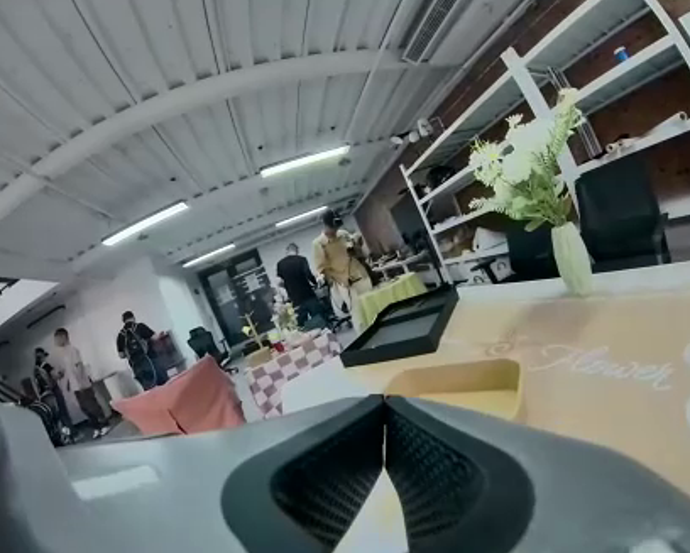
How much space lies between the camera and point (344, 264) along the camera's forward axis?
261.8 centimetres

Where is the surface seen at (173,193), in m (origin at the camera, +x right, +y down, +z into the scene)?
(-2.373, -1.100, 3.155)

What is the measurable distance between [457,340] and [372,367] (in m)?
0.17

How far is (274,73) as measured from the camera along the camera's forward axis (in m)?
1.77

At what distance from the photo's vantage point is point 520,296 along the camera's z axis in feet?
1.45

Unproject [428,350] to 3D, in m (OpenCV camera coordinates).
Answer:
(0.145, 0.133, 0.424)

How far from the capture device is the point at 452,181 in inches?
91.40

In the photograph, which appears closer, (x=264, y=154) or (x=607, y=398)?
(x=607, y=398)

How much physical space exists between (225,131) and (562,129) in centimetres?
308.1

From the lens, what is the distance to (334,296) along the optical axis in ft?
9.02

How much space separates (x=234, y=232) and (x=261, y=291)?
1242 mm

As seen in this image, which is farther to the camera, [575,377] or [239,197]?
[239,197]

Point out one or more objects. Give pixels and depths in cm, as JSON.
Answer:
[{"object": "container", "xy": [459, 389], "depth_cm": 27.0}]

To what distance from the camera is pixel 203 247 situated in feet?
15.41

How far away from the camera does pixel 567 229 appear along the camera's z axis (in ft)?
1.02

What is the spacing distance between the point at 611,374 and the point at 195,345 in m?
5.39

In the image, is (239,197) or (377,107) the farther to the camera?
(239,197)

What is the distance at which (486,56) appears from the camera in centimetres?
180.0
